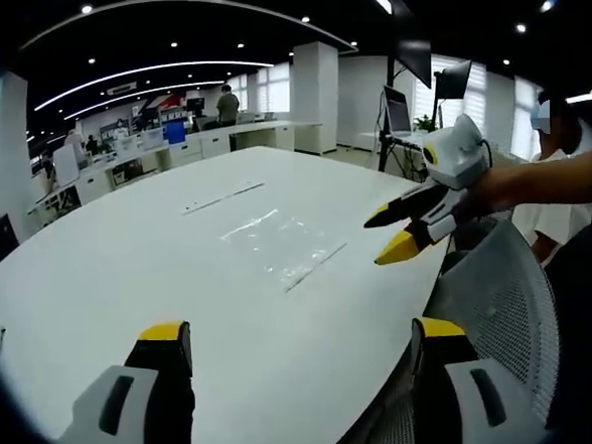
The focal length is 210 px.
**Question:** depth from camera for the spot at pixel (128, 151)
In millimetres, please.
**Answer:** It's roughly 1572 millimetres from the lens.

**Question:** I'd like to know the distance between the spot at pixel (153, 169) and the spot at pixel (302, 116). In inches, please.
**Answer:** Close to 125.0 inches.

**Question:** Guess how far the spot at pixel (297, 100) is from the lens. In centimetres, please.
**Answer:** That's 405.0 centimetres.

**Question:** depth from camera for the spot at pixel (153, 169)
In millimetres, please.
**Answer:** The spot at pixel (153, 169) sits about 3229 millimetres away.

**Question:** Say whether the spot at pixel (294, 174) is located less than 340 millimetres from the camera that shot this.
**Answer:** No

